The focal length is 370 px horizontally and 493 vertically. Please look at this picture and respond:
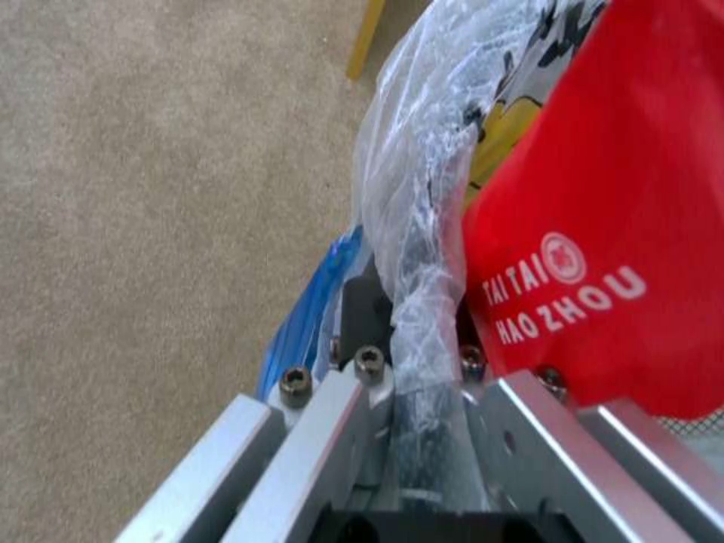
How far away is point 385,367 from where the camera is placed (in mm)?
104

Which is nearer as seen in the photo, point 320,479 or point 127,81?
point 320,479

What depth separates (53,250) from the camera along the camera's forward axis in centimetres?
39.6

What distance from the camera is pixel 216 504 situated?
0.219ft

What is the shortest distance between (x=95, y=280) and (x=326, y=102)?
0.403 meters

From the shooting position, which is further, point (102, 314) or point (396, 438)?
point (102, 314)

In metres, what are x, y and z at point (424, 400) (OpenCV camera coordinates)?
(0.016, 0.024, 0.095)

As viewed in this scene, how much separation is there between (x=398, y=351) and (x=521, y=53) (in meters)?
0.074

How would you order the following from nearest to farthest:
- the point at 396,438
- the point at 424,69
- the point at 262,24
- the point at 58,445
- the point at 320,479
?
1. the point at 320,479
2. the point at 396,438
3. the point at 424,69
4. the point at 58,445
5. the point at 262,24

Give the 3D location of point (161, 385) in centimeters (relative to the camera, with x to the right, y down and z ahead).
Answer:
(-21.1, 8.9, 38.7)

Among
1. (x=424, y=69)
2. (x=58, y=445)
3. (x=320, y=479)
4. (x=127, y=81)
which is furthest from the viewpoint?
(x=127, y=81)

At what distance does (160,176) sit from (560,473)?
0.516 meters

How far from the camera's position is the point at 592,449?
0.070 m

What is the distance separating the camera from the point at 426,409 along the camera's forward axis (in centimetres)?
9.5

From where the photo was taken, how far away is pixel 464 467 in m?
0.095

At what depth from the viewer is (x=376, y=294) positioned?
0.123 meters

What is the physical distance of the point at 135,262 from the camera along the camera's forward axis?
1.387ft

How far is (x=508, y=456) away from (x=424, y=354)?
0.027 metres

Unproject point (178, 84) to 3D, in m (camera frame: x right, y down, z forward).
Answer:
(-0.268, -0.207, 0.540)

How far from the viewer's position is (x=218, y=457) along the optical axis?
7.2cm

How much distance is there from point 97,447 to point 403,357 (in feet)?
1.231

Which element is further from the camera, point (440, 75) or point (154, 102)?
point (154, 102)

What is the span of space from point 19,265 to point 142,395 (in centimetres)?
16.2
